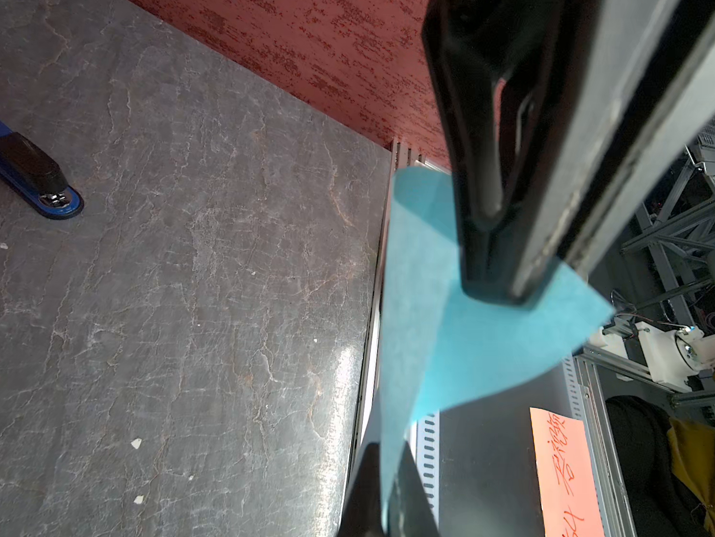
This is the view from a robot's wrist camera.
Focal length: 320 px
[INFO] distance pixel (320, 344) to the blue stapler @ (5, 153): 391mm
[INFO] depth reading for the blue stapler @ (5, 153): 373mm
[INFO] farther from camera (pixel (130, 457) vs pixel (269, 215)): Pixel (269, 215)
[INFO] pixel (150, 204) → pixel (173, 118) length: 155mm
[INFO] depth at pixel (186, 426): 372mm
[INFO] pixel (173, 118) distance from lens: 535mm
